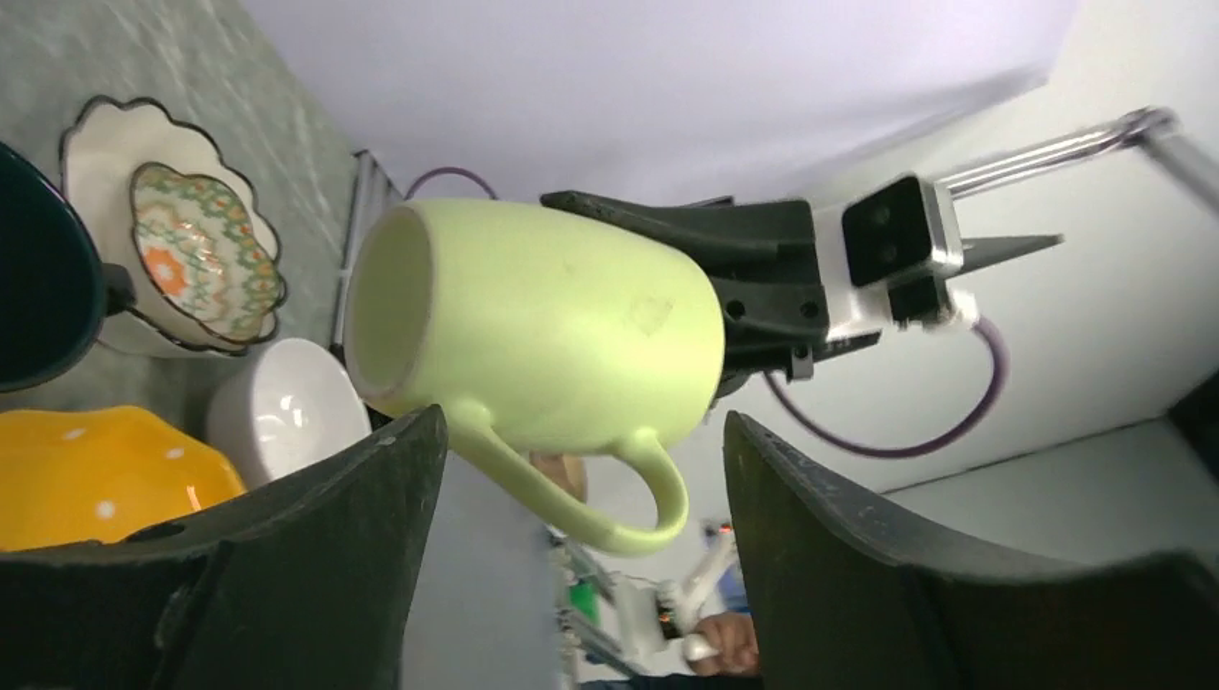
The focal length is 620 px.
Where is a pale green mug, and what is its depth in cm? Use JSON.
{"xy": [531, 319], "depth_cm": 16.2}
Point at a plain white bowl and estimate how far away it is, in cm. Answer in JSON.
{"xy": [285, 413], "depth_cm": 40.4}
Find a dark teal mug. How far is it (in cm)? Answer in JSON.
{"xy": [65, 291], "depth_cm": 21.6}
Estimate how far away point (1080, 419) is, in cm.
184.2
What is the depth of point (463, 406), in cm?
16.0
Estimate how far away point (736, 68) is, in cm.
70.1
